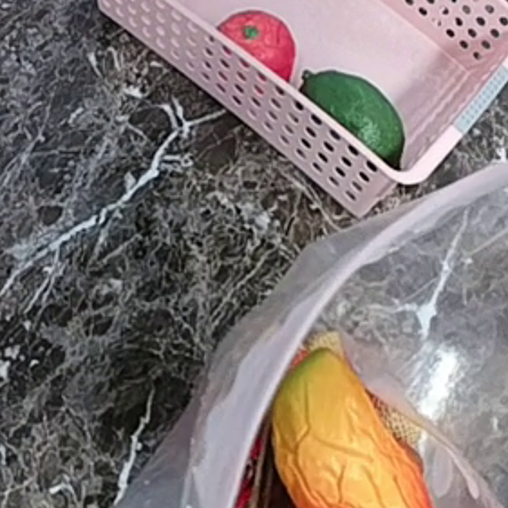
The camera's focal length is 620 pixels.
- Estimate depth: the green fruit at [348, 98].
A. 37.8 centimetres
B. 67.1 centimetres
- A
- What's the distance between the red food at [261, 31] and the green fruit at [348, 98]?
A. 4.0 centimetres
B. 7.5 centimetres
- B
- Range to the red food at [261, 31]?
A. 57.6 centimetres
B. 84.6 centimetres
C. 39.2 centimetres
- C
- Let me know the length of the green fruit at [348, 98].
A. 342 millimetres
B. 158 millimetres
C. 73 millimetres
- C
